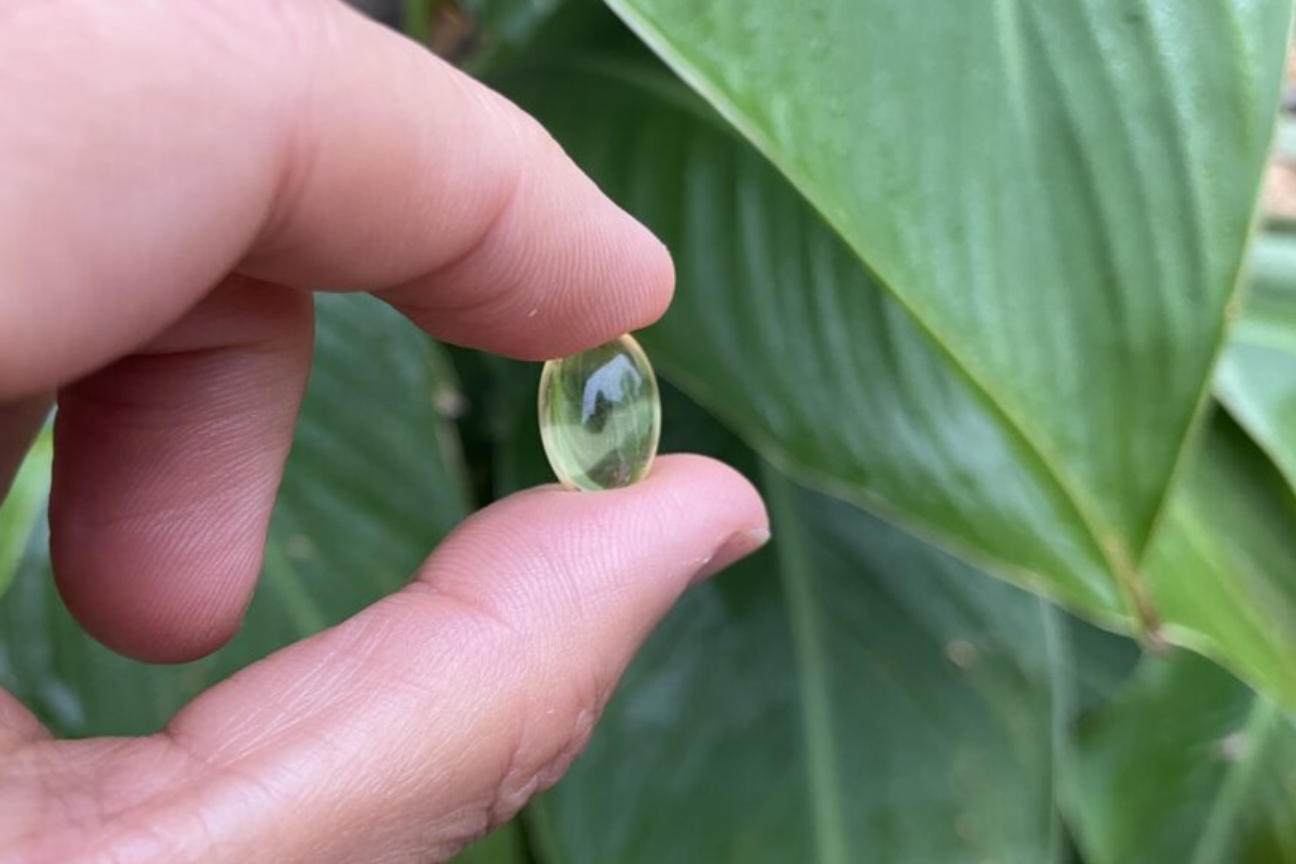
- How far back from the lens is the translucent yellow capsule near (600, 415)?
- 4.8 in
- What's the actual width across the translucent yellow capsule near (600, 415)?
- 0.4 in
